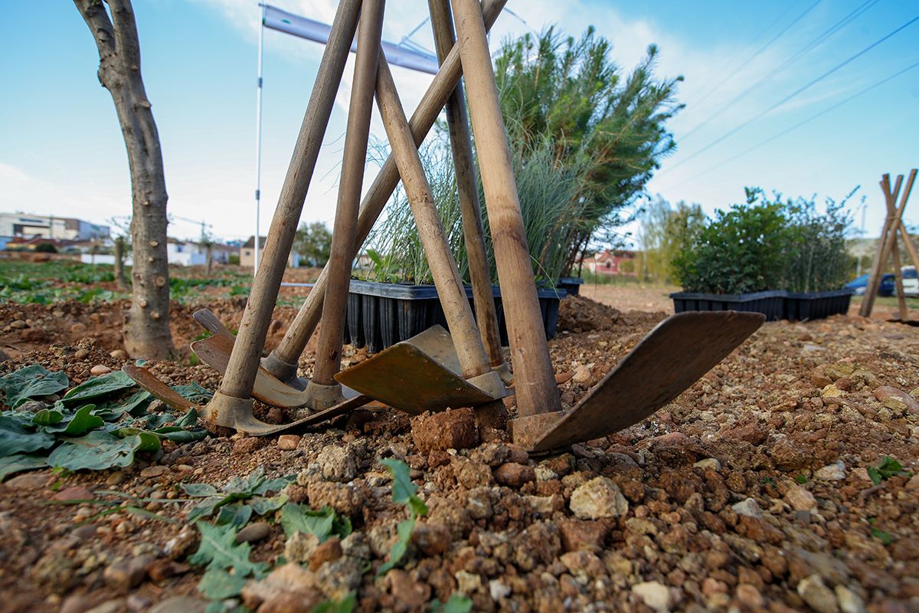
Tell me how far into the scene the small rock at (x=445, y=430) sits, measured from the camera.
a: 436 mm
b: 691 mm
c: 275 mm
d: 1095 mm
b: 691 mm
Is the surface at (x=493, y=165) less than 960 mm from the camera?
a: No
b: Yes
b: Yes
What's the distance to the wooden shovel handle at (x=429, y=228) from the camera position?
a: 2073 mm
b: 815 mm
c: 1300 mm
b: 815 mm
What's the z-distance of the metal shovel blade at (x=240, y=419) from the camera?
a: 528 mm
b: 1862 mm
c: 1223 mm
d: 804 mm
d: 804 mm
